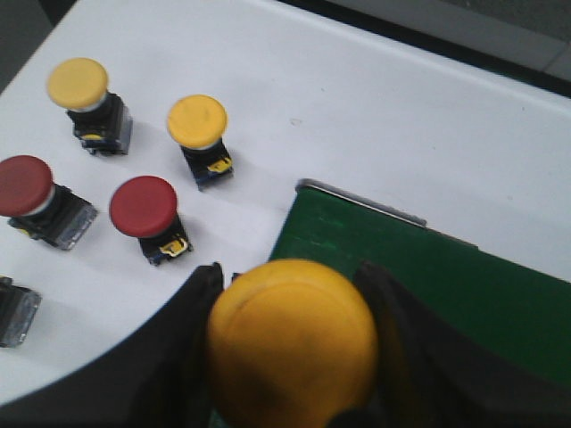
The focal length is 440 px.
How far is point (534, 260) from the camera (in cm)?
32.8
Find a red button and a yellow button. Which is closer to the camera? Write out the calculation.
Red button: pixel (27, 180), depth ~ 25.4 cm
Yellow button: pixel (78, 82), depth ~ 28.1 cm
Depths: 25.4 < 28.1
Answer: red button
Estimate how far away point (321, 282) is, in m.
0.10
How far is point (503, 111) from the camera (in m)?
0.38
